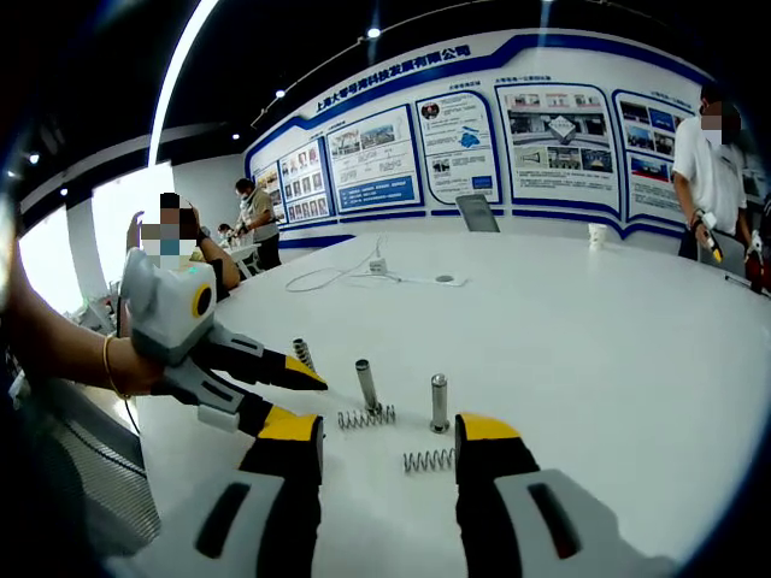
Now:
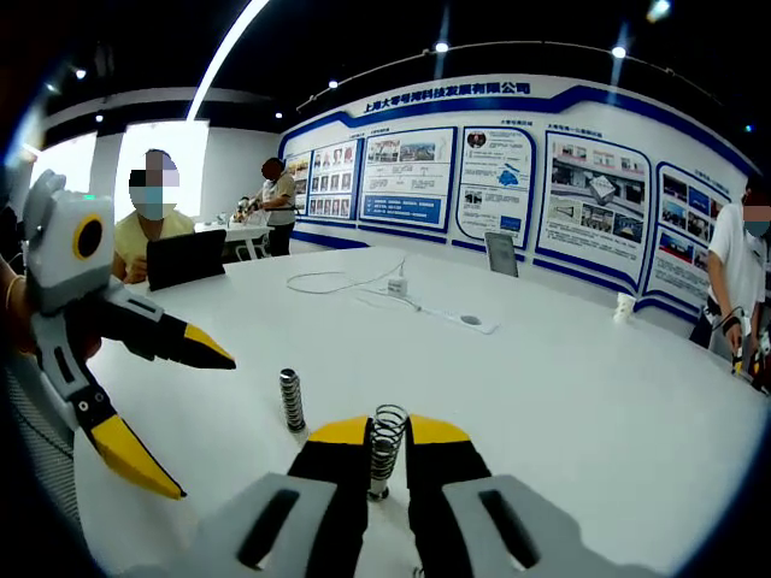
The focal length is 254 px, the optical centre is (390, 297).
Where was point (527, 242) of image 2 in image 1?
[502, 196]
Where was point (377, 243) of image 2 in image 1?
[361, 232]
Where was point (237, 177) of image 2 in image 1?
[212, 206]
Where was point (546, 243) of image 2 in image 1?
[520, 193]
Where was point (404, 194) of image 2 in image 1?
[375, 179]
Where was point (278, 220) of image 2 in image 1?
[263, 235]
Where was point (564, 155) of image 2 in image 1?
[518, 106]
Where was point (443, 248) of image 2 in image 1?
[424, 220]
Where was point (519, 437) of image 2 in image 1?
[485, 357]
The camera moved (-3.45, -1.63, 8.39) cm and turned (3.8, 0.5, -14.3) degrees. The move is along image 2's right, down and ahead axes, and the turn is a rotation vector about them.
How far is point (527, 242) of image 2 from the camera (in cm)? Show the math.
In image 1: (502, 196)
Lens distortion: too large to triangulate
Estimated depth ≈ 182.9 cm
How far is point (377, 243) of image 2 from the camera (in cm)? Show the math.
In image 1: (361, 232)
Lens distortion: small
With the camera's turn undone = (361, 232) rotated by (-3.8, -0.5, 14.3) degrees = (374, 244)
Shift in x = 374 - 377 = -3 px, too small to triangulate
Estimated depth ≈ 289.1 cm
